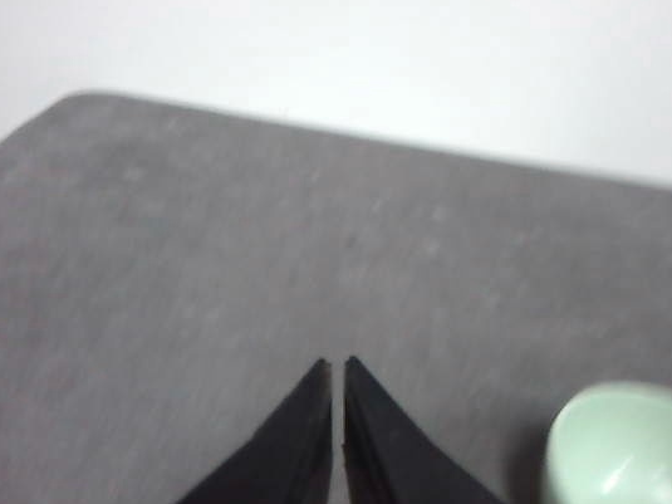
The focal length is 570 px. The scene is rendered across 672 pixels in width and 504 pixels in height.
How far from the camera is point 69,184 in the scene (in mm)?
512

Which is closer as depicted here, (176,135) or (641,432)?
(641,432)

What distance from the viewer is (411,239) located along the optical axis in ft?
1.761

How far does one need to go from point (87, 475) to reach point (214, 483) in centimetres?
23.6

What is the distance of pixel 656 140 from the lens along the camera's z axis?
2.451 feet

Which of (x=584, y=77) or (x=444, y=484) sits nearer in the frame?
(x=444, y=484)

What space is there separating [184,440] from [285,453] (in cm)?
24.0

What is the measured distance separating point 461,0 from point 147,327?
52.0 cm

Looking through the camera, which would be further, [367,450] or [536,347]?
[536,347]

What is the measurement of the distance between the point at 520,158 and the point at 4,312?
2.055ft

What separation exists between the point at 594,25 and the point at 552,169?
0.185m

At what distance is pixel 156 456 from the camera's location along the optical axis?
292mm

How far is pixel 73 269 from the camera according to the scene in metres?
0.409

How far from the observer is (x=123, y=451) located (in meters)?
0.291

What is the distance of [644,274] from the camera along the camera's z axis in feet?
1.826

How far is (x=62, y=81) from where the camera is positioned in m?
0.700

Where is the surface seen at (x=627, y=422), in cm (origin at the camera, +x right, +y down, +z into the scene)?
(16.0, 9.4, 31.7)

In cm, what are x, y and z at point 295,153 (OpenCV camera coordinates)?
(-4.7, -11.5, 66.4)

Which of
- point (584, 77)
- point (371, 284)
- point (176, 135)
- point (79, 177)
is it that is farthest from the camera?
point (584, 77)

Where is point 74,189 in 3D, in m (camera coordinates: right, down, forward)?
(-0.231, -0.056, 0.508)

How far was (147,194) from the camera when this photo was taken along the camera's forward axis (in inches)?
20.59

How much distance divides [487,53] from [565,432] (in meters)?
0.523

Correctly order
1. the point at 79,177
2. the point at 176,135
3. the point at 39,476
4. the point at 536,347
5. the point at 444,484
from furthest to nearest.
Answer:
1. the point at 176,135
2. the point at 79,177
3. the point at 536,347
4. the point at 39,476
5. the point at 444,484
